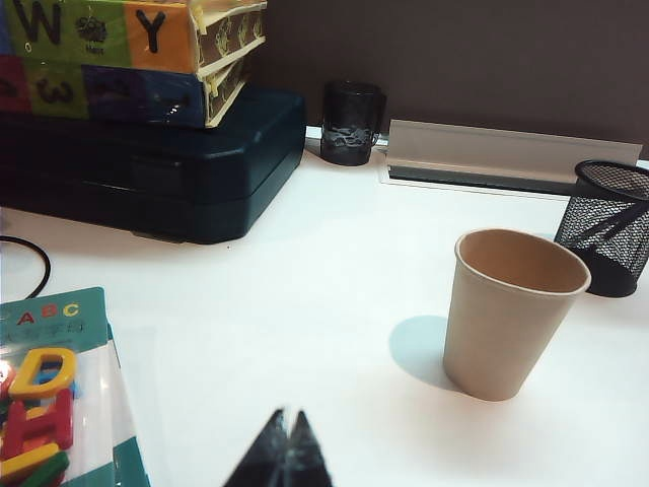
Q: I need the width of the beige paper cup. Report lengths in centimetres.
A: ~6.5cm.
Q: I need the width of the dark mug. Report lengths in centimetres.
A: ~8.5cm.
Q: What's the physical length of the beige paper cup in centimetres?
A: ~11.1cm.
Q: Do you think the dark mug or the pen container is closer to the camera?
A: The pen container.
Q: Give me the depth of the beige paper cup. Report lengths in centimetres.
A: ~25.3cm.
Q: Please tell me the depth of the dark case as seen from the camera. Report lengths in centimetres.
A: ~39.2cm.
